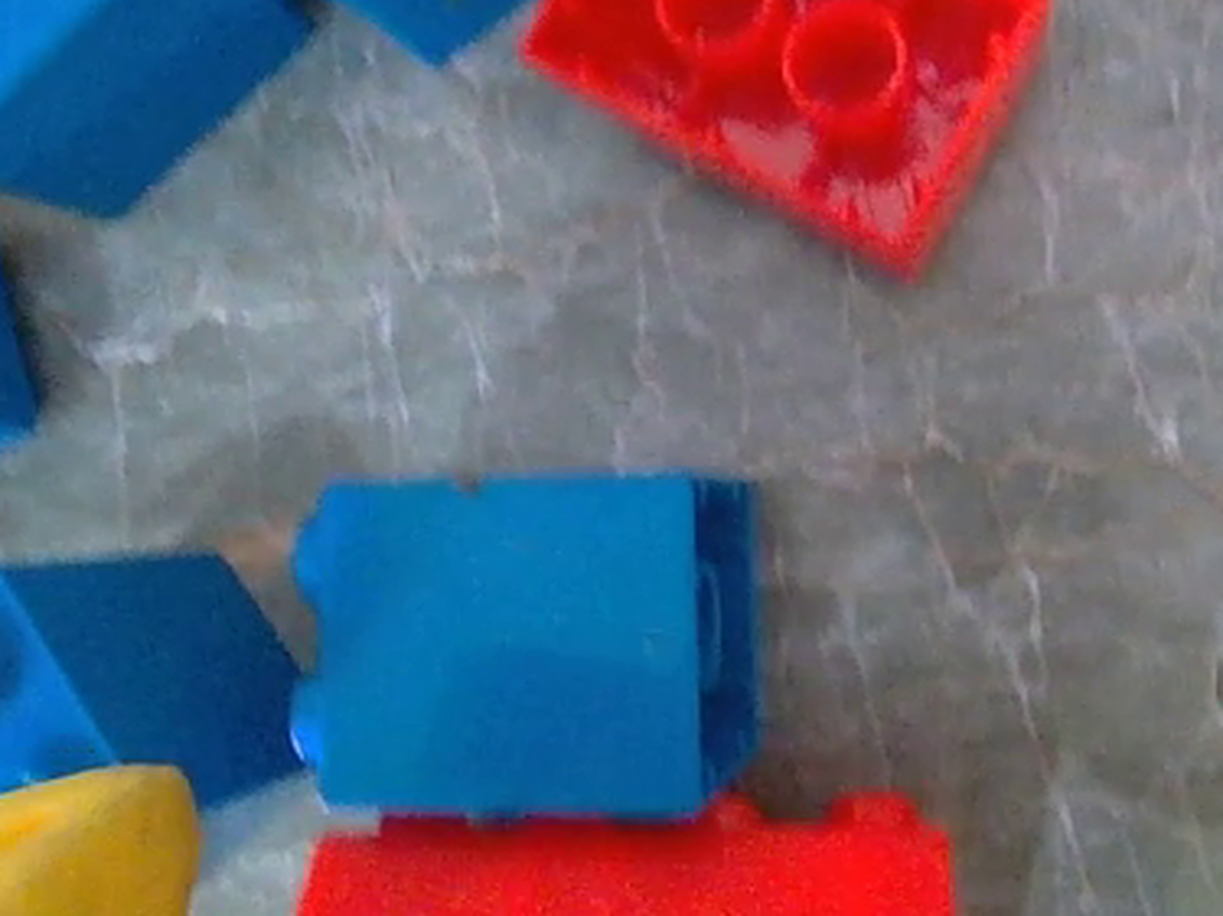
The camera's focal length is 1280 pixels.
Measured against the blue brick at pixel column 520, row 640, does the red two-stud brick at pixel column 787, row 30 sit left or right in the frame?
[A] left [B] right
B
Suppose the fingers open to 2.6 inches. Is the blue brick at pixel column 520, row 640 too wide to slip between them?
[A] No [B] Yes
A
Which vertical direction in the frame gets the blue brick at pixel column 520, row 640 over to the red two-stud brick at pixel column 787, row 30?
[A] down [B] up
B
